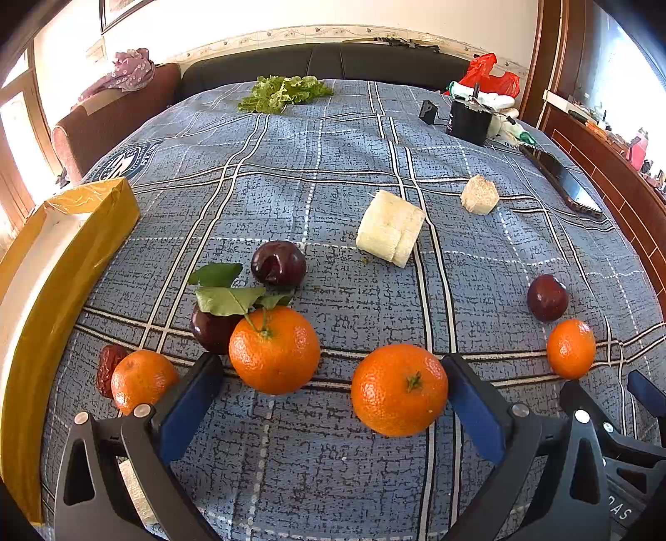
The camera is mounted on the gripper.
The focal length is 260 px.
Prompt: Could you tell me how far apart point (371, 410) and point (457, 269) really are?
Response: about 10.2cm

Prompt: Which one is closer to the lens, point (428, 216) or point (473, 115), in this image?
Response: point (428, 216)

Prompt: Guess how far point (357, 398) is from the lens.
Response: about 8.4cm

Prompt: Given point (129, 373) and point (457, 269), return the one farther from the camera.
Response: point (457, 269)

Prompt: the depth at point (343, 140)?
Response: about 22.7cm

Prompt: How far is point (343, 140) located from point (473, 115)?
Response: about 17.0cm

